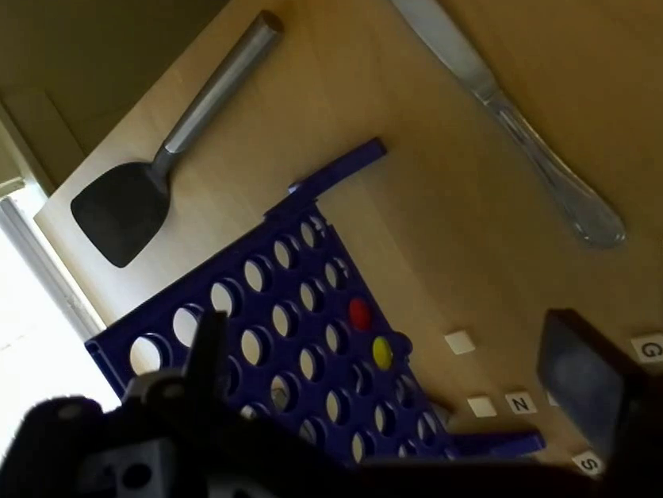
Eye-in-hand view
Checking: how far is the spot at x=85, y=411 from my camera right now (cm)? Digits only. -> 10.3
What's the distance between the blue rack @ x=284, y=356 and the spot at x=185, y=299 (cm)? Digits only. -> 7.7
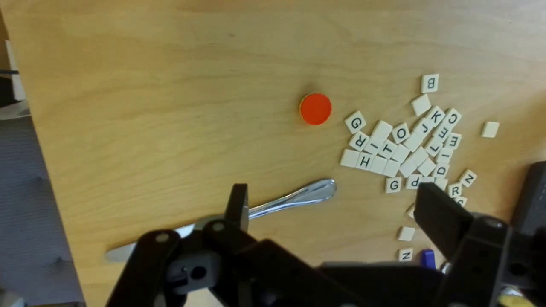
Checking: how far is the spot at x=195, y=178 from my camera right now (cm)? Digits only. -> 31.7
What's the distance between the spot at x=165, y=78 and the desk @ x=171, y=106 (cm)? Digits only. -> 2.6
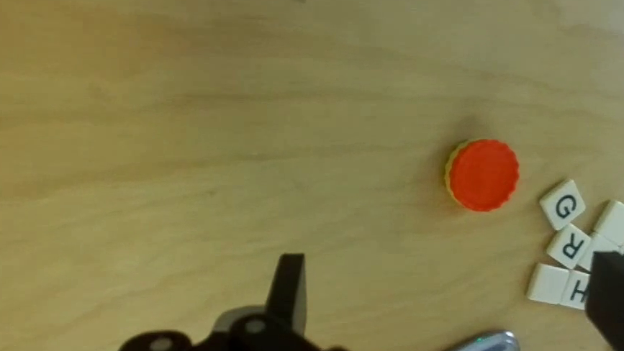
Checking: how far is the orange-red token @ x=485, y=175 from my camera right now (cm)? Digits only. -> 22.5
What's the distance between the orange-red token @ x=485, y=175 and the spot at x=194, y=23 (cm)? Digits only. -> 13.2
